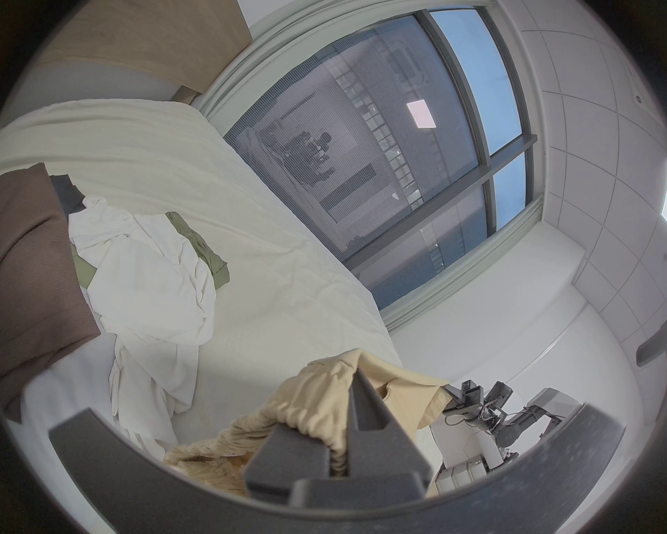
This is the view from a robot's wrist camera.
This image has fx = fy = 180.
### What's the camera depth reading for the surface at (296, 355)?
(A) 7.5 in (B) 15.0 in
B

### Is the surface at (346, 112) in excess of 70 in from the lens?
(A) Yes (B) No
B

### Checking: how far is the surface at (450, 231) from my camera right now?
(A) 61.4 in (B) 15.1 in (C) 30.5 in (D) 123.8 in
A

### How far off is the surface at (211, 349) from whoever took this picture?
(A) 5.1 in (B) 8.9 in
B

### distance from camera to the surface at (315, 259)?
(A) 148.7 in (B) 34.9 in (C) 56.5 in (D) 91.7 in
B

